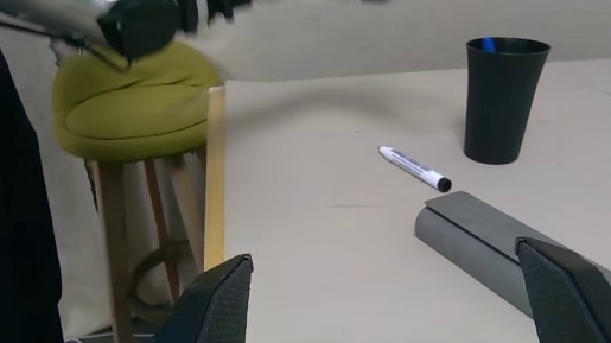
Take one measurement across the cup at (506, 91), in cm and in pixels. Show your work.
Real size ≈ 13.2 cm
Edge pixels: (505, 163), (508, 38)
Apparent size = √((508 - 505)² + (163 - 38)²) = 125 px
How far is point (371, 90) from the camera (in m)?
0.74
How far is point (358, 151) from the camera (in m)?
0.54
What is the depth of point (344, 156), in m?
0.53
